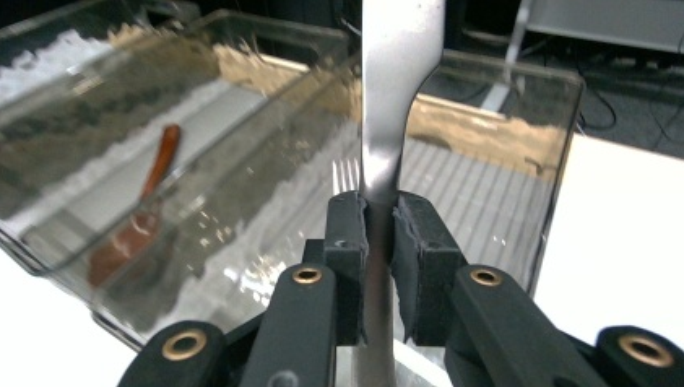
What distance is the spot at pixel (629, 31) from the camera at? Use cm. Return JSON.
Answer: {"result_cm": 121}
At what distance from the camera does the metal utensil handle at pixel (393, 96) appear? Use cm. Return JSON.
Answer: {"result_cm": 9}
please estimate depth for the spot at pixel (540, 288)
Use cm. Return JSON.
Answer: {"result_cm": 21}
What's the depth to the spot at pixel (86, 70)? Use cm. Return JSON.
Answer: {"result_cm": 29}
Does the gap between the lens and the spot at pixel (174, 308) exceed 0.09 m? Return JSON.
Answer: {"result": true}
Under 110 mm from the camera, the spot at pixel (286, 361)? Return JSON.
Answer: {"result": true}
